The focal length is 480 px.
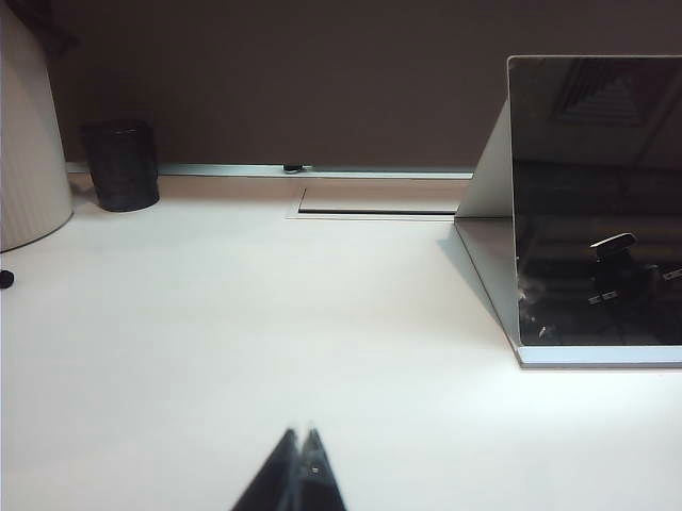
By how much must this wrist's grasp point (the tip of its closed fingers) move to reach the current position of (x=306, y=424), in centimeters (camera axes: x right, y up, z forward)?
(-1.8, -6.7, 20.9)

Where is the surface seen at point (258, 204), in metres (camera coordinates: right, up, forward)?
(-0.120, 0.068, 0.631)

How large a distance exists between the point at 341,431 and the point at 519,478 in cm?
10.4

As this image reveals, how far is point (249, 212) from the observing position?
0.609 m

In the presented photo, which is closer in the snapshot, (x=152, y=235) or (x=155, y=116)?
(x=152, y=235)

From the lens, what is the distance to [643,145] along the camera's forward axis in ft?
1.285

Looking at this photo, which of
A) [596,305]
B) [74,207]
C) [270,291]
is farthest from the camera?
[74,207]

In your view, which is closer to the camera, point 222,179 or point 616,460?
point 616,460

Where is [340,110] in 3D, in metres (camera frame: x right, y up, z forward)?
(-0.013, 0.203, 0.669)

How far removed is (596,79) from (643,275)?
16.1 centimetres

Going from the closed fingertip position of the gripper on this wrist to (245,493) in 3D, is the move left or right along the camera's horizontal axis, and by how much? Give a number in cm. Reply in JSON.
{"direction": "left", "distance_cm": 4.6}

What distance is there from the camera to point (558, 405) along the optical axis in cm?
31.8

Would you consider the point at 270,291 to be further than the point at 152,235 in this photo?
No

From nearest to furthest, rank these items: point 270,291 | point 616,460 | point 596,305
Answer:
point 616,460 < point 596,305 < point 270,291

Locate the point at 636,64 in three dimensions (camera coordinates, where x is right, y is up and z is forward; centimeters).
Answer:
(23.1, 15.5, 39.1)

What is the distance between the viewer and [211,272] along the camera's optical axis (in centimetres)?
47.5

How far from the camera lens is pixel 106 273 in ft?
1.554

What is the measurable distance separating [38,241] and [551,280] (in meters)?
0.527

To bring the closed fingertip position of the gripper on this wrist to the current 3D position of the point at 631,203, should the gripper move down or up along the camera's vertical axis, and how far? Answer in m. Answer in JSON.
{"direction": "up", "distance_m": 0.080}

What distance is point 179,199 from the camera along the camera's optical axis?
64.8 cm

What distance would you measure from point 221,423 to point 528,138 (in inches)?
12.11

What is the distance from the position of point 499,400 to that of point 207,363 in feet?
0.679

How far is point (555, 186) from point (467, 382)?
0.562 ft

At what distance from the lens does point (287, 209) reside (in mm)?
619

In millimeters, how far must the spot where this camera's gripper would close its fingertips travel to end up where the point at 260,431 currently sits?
220

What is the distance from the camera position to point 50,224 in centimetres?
55.0

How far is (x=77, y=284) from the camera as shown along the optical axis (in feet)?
1.493
